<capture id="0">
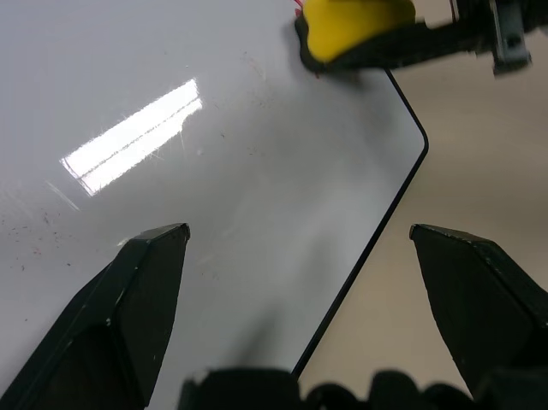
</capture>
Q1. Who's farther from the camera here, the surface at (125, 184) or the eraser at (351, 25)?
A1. the eraser at (351, 25)

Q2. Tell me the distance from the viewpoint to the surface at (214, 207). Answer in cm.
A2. 14.0 centimeters

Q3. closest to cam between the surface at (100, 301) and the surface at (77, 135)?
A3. the surface at (100, 301)

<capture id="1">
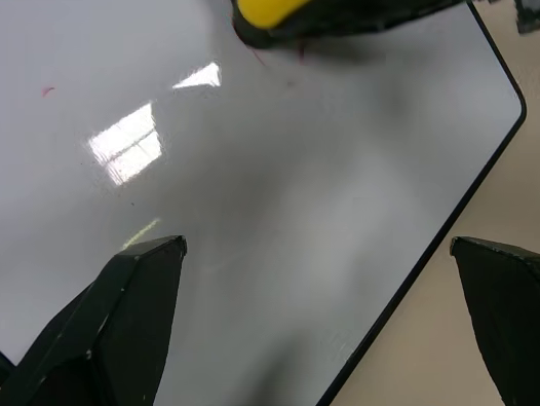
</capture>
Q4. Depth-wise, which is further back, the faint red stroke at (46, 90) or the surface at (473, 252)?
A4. the faint red stroke at (46, 90)

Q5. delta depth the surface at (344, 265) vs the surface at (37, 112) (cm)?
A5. 3.7 centimeters

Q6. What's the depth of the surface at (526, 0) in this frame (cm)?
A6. 11.1 centimeters

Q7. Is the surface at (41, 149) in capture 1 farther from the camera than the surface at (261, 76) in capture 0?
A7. no

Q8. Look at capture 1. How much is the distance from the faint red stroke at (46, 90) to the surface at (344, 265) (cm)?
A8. 11.0 centimeters

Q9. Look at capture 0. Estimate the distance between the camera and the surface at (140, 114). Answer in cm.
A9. 12.7 centimeters

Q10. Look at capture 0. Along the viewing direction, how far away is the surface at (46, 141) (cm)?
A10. 10.7 centimeters

